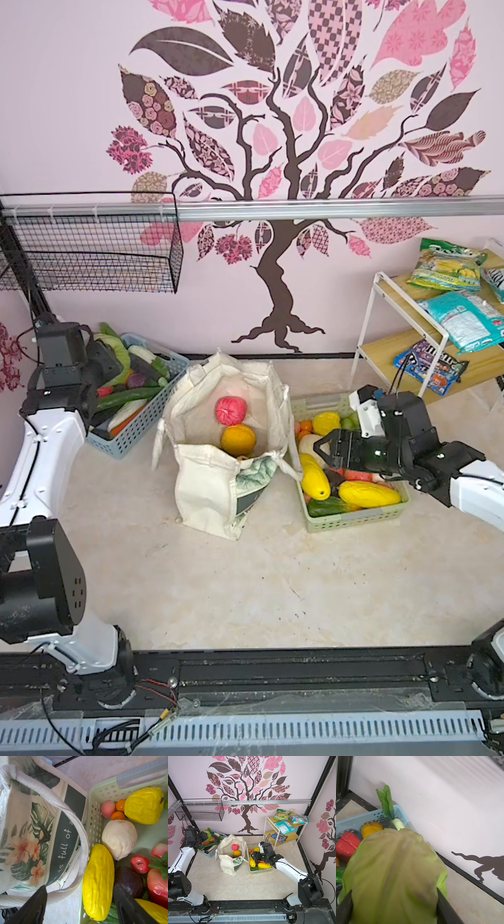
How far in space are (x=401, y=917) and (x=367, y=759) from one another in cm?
37.6

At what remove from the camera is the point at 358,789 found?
391mm

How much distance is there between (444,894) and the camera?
0.10 metres

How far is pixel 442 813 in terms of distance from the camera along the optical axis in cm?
41.2

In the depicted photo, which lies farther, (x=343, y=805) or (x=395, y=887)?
(x=343, y=805)

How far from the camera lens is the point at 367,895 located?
0.235 ft

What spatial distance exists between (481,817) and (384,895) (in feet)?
1.27

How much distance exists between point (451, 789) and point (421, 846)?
29.8cm

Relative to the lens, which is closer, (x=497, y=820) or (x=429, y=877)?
(x=429, y=877)

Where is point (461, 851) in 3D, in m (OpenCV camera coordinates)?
(0.145, 0.035, 0.519)

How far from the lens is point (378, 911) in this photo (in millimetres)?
69

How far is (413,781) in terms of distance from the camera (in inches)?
13.62

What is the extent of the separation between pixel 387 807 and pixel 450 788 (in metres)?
0.17

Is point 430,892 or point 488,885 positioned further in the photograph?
point 488,885

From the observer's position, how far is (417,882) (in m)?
0.08

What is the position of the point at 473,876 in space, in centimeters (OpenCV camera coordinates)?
(20.7, 13.3, 59.5)

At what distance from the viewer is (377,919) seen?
0.224 ft

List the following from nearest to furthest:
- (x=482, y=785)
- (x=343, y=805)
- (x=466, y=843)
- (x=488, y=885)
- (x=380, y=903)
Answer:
(x=380, y=903) → (x=482, y=785) → (x=343, y=805) → (x=466, y=843) → (x=488, y=885)

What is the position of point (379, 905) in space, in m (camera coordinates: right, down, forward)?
(-0.022, 0.033, 0.070)

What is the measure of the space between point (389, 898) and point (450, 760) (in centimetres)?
31.5

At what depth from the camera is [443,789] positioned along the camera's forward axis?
0.35 meters

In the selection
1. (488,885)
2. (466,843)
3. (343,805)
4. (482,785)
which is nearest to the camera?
(482,785)

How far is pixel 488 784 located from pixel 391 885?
34.0 centimetres
